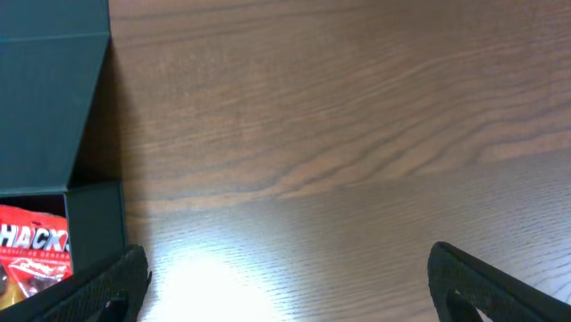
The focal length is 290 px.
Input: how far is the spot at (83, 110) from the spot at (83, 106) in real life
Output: approximately 5 mm
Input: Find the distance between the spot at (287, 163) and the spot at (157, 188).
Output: approximately 151 mm
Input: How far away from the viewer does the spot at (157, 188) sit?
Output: approximately 330 mm
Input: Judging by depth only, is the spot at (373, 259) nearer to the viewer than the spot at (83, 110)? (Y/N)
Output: N
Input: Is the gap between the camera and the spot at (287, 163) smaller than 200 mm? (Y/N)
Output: N
